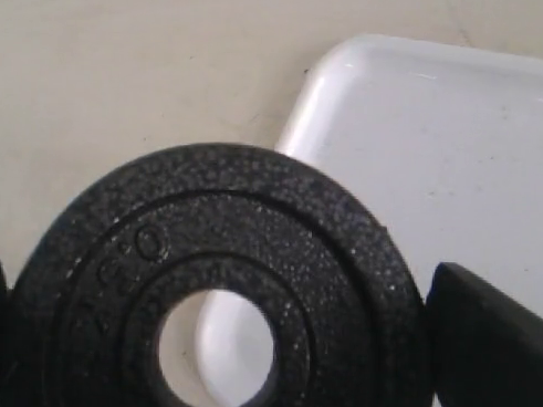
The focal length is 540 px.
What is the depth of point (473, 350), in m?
0.10
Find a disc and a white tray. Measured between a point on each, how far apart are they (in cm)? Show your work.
Disc: pixel (189, 220), depth ≈ 10.9 cm
White tray: pixel (452, 141), depth ≈ 24.0 cm
Difference across the image ≈ 10.9 cm
Depth difference = 24.0 − 10.9 = 13.1 cm
Total distance = √(difference across the image² + depth difference²) = √(10.9² + 13.1²) = 17.0 cm
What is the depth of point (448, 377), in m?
0.11
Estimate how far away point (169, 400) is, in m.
0.10
